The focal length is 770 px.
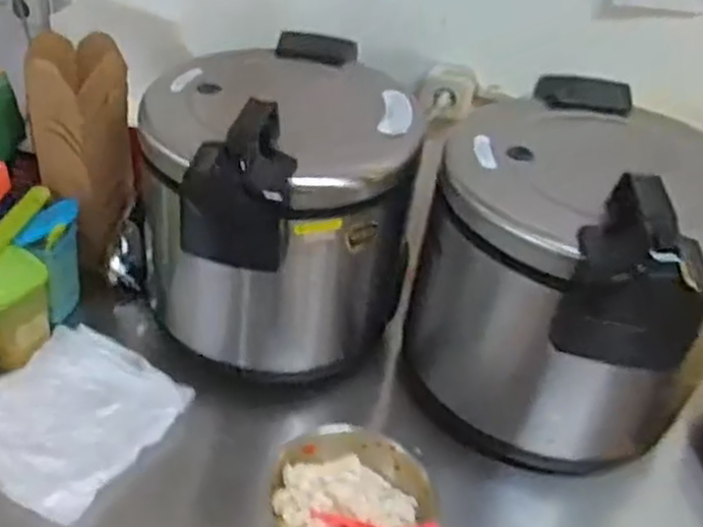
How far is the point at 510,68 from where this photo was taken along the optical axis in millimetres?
1269

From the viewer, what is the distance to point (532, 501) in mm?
1251

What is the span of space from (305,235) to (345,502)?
31.3 centimetres

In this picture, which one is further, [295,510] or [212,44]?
[212,44]

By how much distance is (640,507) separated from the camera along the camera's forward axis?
1.172 meters

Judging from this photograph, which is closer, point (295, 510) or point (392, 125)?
point (295, 510)

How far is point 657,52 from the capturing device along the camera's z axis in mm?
1180

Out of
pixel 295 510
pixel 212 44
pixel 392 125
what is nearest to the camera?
pixel 295 510

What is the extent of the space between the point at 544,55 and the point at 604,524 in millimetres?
707

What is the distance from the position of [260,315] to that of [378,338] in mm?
192

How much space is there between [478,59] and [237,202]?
601 millimetres

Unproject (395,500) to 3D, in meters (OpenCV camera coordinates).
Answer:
(0.044, 0.272, 0.911)

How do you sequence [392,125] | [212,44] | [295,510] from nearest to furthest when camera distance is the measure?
[295,510], [392,125], [212,44]

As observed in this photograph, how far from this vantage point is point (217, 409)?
4.158ft

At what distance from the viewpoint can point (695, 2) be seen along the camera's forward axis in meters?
1.135

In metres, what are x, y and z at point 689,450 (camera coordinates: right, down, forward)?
(0.435, 0.246, 1.106)

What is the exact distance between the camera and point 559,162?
1.101m

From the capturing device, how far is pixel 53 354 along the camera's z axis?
1057 mm

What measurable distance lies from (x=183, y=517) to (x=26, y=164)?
618mm

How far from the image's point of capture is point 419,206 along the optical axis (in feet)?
3.486

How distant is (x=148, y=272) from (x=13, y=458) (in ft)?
1.055

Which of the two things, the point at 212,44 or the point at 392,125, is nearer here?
the point at 392,125

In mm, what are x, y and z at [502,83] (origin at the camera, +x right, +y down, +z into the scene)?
(231, -288, 1292)
